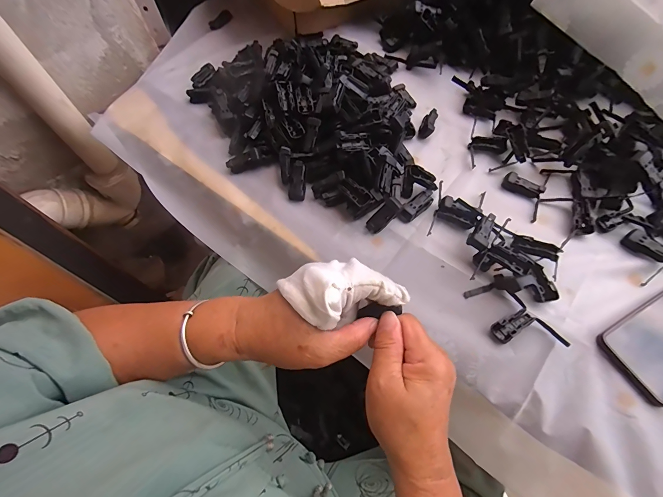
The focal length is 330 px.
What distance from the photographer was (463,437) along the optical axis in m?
0.34

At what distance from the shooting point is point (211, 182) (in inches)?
17.61

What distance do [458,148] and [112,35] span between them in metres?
0.58

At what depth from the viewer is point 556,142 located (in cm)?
44.9

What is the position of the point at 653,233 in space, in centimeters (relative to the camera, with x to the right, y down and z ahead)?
(37.5, -1.7, 38.6)

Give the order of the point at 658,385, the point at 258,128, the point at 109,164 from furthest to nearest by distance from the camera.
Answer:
the point at 109,164, the point at 258,128, the point at 658,385

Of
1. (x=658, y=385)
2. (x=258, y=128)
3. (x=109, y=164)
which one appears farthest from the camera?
(x=109, y=164)

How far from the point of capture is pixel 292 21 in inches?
22.01

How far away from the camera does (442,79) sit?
0.53 m

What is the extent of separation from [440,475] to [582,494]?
0.567ft

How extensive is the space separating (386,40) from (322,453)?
26.23 inches

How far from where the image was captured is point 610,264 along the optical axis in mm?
379

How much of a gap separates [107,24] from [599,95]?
2.546ft

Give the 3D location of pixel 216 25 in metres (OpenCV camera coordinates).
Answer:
(-0.209, -0.406, 0.606)

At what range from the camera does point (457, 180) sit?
442 mm

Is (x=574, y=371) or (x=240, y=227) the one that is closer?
(x=574, y=371)

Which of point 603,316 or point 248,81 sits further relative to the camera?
point 248,81

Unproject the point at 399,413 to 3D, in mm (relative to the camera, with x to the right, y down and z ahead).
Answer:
(47, 113, 228)

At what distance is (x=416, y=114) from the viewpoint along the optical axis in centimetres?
49.5

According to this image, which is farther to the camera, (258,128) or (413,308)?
(258,128)

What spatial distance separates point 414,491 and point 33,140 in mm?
740

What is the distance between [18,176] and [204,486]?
25.61 inches

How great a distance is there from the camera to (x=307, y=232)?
41.1 cm
